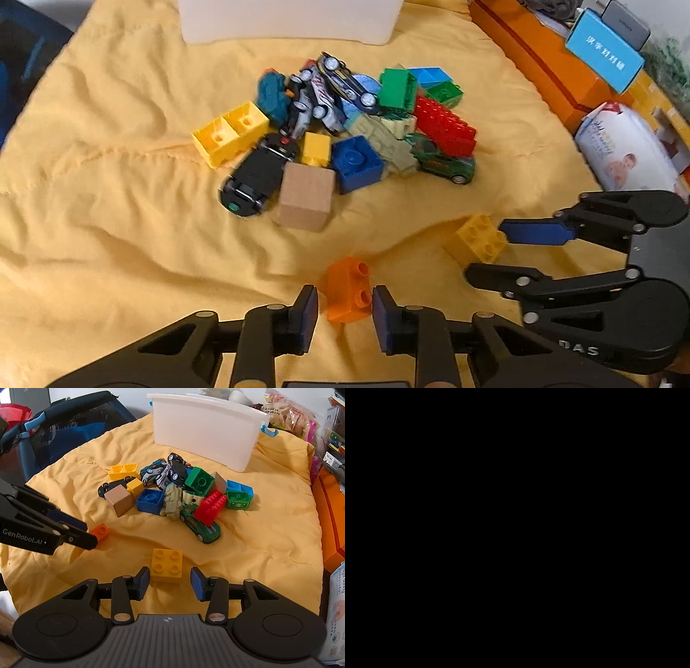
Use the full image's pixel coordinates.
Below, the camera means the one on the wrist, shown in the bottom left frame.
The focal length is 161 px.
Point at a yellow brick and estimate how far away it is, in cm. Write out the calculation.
Pixel: (166, 564)
Endpoints: (165, 582), (168, 549)
Apparent size = sqrt((168 - 165)**2 + (582 - 549)**2) = 33 px
Physical size ~ 3.5 cm
Depth = focal length * physical size / apparent size = 161 * 3.5 / 33 = 17.1 cm
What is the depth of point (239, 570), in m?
0.17
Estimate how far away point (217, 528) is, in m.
0.20
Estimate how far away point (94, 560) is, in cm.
17.5
